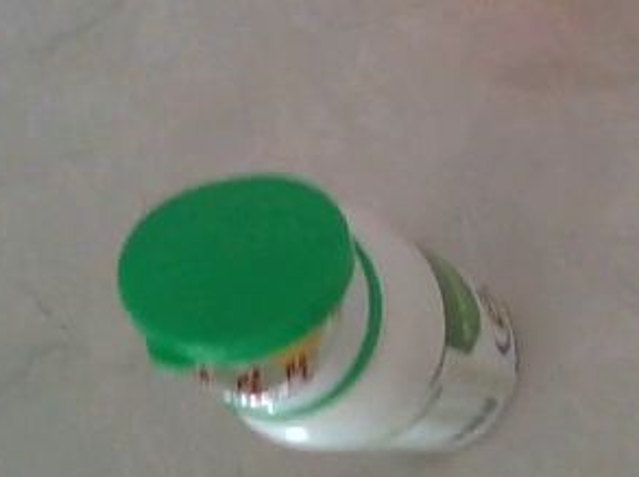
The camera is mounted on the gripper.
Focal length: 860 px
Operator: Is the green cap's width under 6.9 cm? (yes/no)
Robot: Yes
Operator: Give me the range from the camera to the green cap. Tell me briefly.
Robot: It's about 14.4 cm away.
